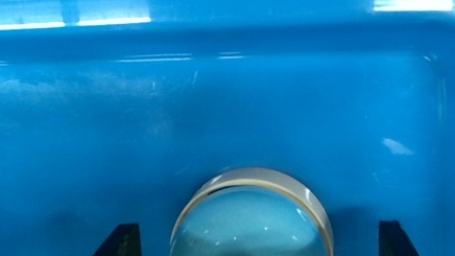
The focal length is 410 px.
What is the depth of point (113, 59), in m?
0.163
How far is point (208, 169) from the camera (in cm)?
16.7
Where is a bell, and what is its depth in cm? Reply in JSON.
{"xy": [250, 252], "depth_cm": 13.4}
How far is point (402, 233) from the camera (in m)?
0.135
